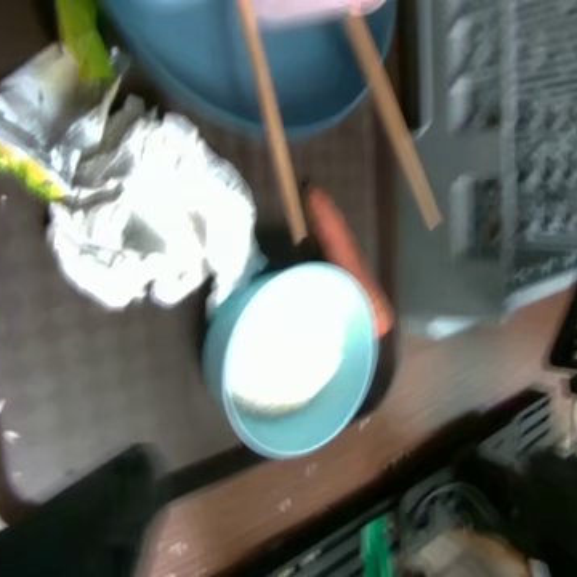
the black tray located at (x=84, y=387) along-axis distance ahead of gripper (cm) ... 15.5
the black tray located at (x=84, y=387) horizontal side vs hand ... left
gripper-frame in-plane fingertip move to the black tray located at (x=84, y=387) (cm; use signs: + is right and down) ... (-13.6, 9.7)
